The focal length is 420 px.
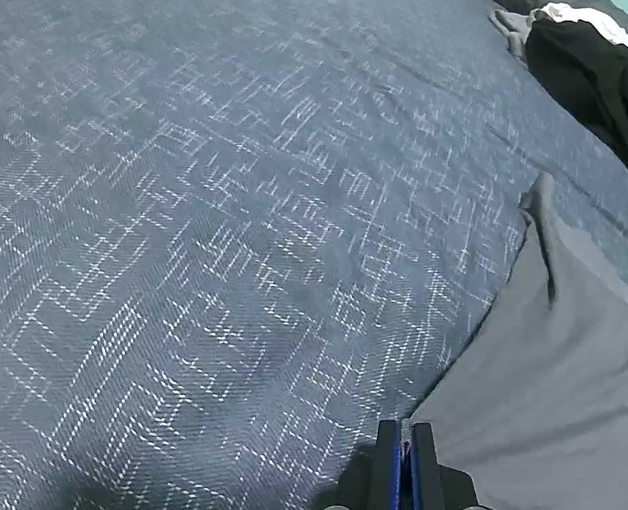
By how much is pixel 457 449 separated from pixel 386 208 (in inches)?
4.42

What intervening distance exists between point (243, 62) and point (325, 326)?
163 millimetres

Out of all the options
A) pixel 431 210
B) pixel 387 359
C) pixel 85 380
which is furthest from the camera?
pixel 431 210

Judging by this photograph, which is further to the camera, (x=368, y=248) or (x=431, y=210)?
(x=431, y=210)

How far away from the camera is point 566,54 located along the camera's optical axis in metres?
0.449

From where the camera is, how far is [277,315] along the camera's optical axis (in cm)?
14.8

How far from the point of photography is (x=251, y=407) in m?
0.127

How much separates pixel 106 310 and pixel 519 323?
184 millimetres

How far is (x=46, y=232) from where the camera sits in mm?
126

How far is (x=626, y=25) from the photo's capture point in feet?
2.206

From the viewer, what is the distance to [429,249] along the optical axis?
19.2cm

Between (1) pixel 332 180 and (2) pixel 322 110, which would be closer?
(1) pixel 332 180

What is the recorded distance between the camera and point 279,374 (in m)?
0.137

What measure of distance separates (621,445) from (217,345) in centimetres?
21.7

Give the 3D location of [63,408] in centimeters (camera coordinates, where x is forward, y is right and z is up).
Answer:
(9.8, -7.3, -3.8)

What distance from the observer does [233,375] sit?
13.0 centimetres

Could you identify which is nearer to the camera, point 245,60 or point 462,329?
point 462,329

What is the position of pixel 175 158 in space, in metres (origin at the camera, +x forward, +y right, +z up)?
(0.166, -0.058, 0.040)

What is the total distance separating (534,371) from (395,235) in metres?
0.095

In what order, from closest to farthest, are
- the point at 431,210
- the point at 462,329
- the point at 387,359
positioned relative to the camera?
the point at 387,359, the point at 462,329, the point at 431,210

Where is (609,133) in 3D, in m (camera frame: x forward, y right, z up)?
(0.460, 0.389, 0.186)

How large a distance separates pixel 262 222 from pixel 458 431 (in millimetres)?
114

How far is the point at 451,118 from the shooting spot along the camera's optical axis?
0.283 metres
